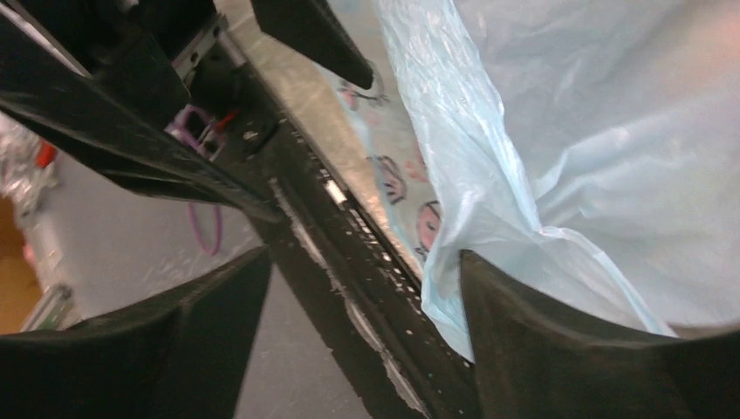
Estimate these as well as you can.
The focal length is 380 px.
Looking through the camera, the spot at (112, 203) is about 60.7 cm away.
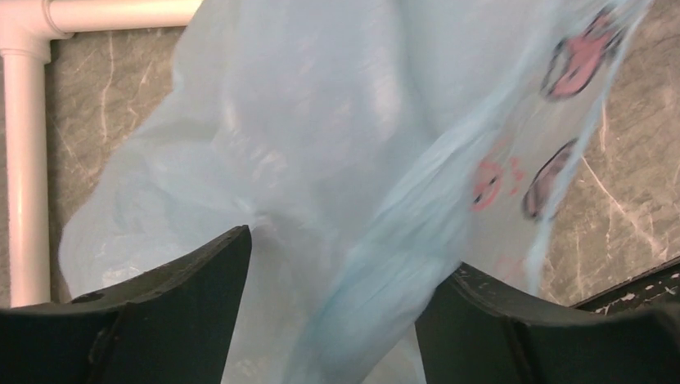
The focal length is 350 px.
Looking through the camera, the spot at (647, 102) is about 28.5 cm away.
